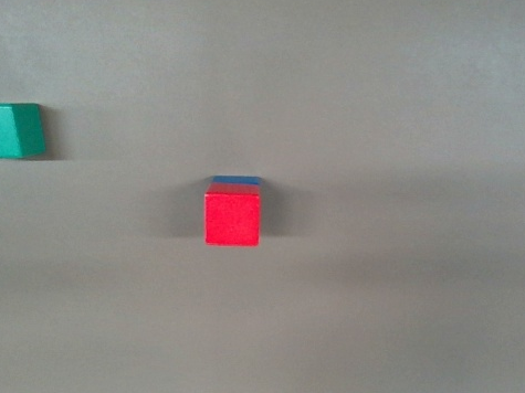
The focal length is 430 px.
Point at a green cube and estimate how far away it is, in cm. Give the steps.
Location: (1, 130)
Endpoints: (2, 104), (2, 157)
Size in pixels = 157 - 104 = 53 px
Real size: about 4.8 cm
Distance from the camera = focal length * real size / size in pixels = 430 * 4.8 / 53 = 38.9 cm
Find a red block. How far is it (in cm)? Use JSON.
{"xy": [232, 205], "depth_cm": 38.1}
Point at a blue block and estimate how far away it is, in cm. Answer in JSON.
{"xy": [232, 180], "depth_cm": 44.3}
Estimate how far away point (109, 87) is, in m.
0.43
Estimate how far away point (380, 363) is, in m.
0.56
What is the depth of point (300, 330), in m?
0.53
